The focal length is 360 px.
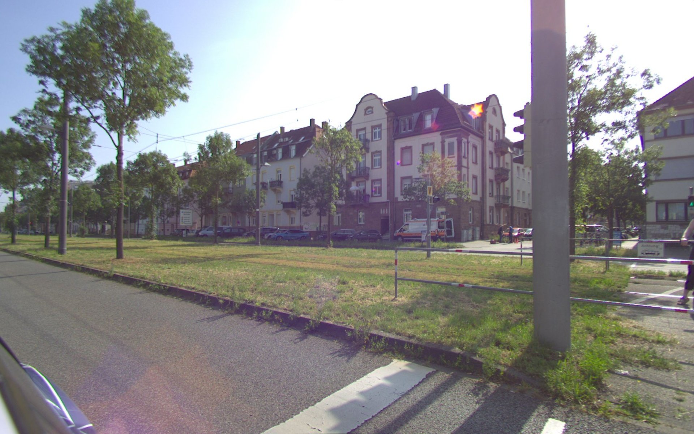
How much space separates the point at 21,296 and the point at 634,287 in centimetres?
1321

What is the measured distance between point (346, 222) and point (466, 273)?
123 feet

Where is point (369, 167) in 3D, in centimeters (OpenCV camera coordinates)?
(353, -590, 4528)

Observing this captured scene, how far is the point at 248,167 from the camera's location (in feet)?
99.7

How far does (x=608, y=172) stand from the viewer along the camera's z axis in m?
23.0

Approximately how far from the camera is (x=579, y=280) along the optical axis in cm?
861

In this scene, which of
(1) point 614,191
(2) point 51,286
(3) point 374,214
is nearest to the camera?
(2) point 51,286

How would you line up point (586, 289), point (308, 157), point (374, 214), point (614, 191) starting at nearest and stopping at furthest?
point (586, 289) < point (614, 191) < point (374, 214) < point (308, 157)

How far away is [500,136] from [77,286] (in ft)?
160

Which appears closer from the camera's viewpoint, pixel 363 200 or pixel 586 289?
pixel 586 289

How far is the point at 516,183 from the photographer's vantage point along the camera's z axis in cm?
5204

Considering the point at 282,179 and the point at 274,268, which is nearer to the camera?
the point at 274,268

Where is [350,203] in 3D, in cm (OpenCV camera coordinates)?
(119, -159, 4705)

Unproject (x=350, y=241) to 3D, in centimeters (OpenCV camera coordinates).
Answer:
(76, 227, 3227)

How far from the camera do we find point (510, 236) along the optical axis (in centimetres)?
4000

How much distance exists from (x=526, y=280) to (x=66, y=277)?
12.6 metres

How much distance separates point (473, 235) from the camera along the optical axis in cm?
4023

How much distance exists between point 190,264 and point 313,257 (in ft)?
16.5

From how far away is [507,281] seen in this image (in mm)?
8619

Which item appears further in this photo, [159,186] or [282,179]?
[282,179]

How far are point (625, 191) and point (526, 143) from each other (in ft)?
66.9

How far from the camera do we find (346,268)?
36.8 feet

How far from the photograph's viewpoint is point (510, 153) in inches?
2006
